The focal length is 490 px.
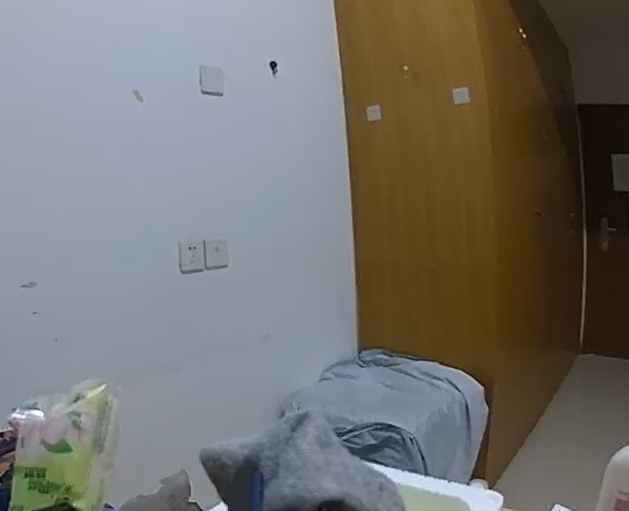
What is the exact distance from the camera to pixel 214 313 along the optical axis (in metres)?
1.41

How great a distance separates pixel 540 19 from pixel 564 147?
85.6cm

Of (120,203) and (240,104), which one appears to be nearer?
(120,203)

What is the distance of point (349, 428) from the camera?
1414mm

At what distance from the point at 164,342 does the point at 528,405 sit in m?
1.77

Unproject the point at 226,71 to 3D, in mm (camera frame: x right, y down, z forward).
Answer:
(-263, -592, 1459)

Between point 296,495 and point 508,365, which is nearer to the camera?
point 296,495

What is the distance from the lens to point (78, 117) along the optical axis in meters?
1.08

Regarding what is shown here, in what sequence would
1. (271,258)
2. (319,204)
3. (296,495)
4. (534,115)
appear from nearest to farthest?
(296,495), (271,258), (319,204), (534,115)

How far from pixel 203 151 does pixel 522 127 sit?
1377mm

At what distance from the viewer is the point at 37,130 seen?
3.274 feet

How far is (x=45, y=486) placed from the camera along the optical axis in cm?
13.7

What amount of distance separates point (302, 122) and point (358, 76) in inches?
14.49

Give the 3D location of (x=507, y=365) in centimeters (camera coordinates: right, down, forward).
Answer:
(76.4, 40.1, 178.6)

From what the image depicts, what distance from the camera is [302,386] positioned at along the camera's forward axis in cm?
171.4

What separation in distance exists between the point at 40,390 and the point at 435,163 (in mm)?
1456

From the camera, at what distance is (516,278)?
183.7 cm

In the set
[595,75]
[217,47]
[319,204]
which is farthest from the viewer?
[595,75]

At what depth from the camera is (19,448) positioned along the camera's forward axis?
5.56 inches

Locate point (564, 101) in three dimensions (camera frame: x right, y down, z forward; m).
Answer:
(1.764, -1.167, 3.048)

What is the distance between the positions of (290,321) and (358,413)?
0.40 metres

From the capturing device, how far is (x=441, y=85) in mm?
1675

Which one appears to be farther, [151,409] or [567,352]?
[567,352]
